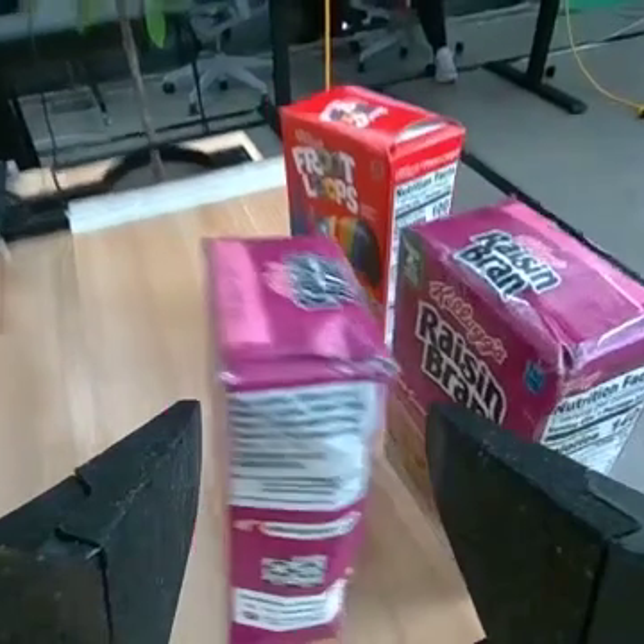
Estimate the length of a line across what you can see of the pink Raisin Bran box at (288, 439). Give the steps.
Real span ≈ 3.5 cm
Edge pixels: (225, 443), (375, 434)
Span in the image = sqrt((375 - 225)^2 + (443 - 434)^2) = 150 px
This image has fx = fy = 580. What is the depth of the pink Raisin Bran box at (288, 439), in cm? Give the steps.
Distance from the camera = focal length * real span / span in the image = 580 * 3.5 / 150 = 13.5 cm
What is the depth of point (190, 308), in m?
0.35
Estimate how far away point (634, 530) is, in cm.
6.1
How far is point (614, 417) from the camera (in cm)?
15.8
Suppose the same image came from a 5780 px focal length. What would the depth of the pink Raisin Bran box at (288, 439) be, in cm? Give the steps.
Distance from the camera = focal length * real span / span in the image = 5780 * 3.5 / 150 = 134.9 cm
